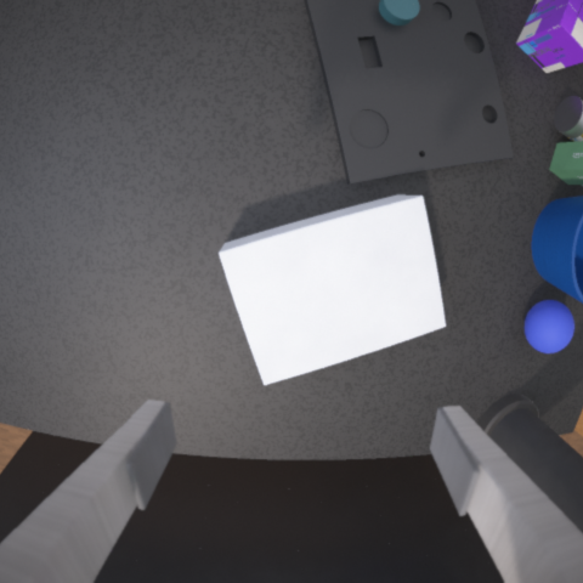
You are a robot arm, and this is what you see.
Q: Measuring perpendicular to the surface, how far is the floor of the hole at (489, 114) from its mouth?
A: approx. 0.9 cm
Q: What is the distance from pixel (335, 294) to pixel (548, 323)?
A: approx. 22.6 cm
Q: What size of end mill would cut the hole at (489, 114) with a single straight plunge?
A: approx. 1.8 cm
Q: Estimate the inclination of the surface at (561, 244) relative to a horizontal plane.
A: approx. 83 degrees
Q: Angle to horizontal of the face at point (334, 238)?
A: approx. 0 degrees
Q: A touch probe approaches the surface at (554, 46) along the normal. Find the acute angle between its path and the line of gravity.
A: approx. 90 degrees
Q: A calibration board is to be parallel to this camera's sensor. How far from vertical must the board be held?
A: approx. 75 degrees
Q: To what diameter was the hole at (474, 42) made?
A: approx. 2.3 cm
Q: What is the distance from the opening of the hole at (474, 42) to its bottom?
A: approx. 0.8 cm
